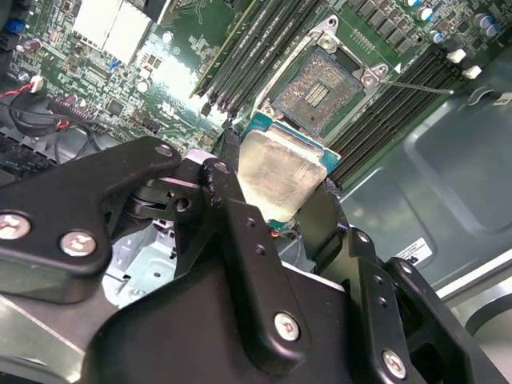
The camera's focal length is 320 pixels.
Q1. Jaw opening for the whole dark socket located at (319, 88)? No need to be exact. Say it as you would aloud.
A1. fifty-seven millimetres

Q2. Which is nearer to the camera, would you say: the whole dark socket located at (319, 88) or the cpu located at (276, 173)?
A2. the cpu

Q3. Straight-line distance, the cpu located at (276, 173) to the whole dark socket located at (319, 88)? No need to be exact. Say it as you would aloud.
A3. one hundred forty-three millimetres

